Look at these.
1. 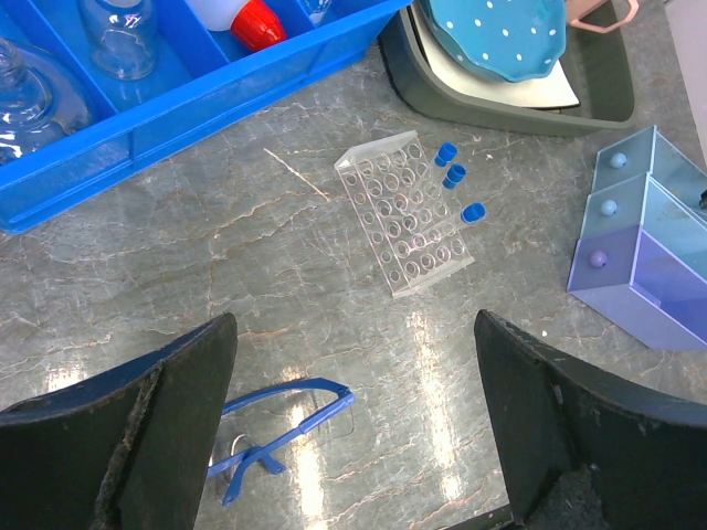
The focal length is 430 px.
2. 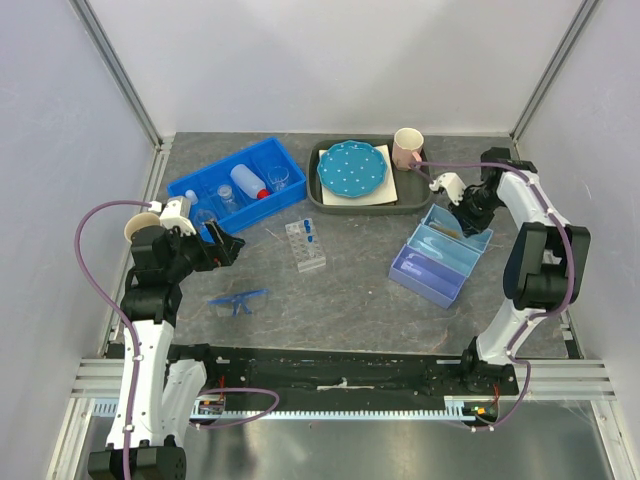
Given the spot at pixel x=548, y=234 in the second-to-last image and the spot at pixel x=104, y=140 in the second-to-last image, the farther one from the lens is the spot at pixel x=548, y=234 in the second-to-last image.
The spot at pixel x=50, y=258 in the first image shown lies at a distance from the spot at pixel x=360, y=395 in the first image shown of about 0.24m.
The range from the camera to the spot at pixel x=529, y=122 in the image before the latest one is 0.46m.
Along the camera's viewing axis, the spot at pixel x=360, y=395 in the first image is 0.35m out.
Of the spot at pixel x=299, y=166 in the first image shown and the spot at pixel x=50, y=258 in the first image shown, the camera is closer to the spot at pixel x=50, y=258 in the first image shown.
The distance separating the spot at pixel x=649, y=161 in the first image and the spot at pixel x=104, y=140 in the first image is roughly 0.54m.
